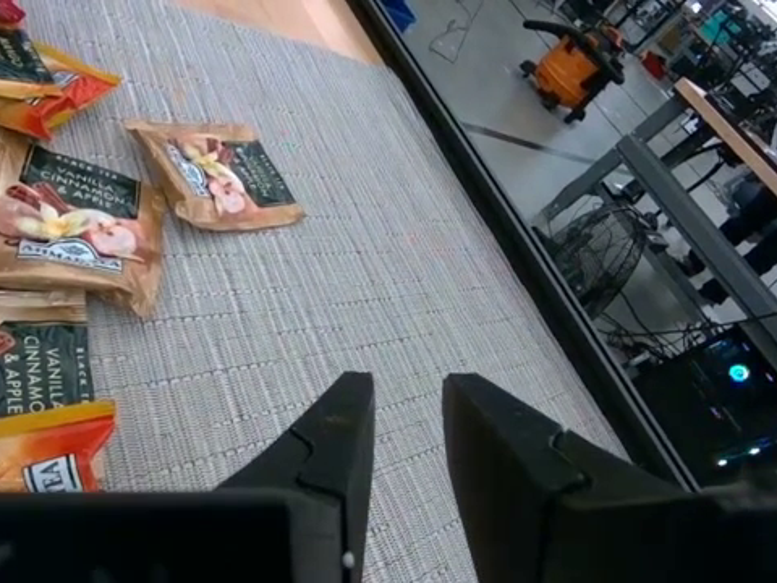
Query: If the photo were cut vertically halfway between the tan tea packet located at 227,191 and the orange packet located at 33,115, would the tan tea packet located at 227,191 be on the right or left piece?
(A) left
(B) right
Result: B
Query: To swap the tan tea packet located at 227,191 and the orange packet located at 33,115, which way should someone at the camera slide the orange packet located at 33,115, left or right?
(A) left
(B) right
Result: B
